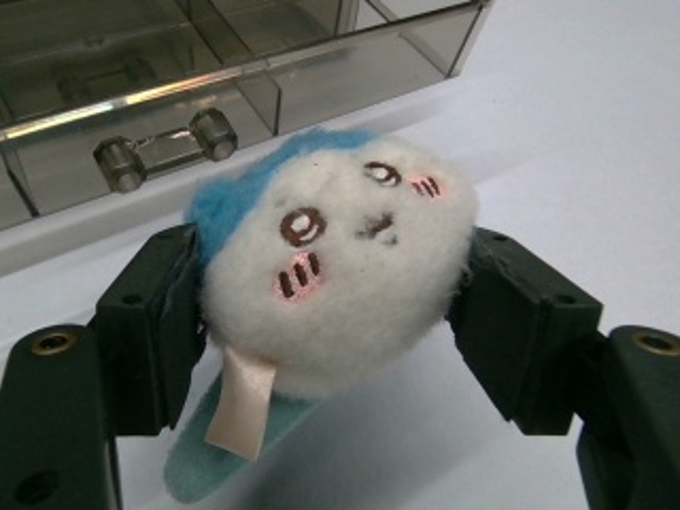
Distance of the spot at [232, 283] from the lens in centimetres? 7.3
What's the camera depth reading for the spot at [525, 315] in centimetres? 7.5
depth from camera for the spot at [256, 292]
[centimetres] 7.2
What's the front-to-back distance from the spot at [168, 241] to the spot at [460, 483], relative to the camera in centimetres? 3.9
